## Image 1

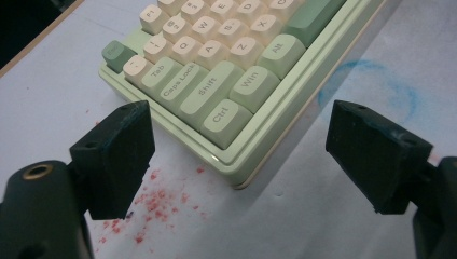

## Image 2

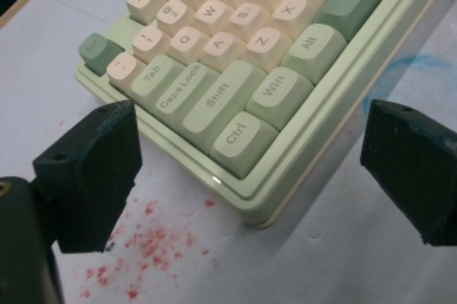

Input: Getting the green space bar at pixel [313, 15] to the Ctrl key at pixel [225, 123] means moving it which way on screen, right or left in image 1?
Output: left
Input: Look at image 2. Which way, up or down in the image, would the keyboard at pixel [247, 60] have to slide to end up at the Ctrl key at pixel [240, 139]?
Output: down
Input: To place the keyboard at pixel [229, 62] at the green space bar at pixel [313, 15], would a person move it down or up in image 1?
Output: up
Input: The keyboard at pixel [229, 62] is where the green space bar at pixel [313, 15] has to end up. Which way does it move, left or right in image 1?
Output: left
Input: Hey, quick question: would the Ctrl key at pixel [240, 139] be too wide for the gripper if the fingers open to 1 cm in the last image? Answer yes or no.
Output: yes
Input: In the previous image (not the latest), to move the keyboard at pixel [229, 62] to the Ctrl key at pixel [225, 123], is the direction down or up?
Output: down
